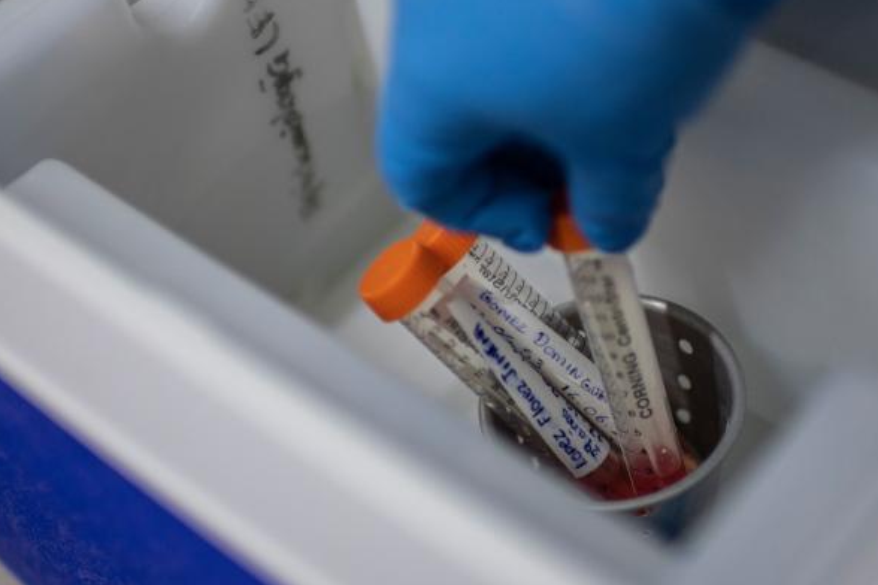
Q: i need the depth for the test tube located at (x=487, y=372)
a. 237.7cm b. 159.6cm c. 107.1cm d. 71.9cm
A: d
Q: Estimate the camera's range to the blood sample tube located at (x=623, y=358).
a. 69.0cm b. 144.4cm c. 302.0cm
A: a
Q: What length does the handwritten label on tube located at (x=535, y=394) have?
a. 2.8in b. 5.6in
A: a
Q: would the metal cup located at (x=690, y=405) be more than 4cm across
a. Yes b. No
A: a
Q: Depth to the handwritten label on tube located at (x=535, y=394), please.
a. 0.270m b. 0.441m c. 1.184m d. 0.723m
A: d
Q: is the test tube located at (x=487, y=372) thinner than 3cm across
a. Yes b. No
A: a
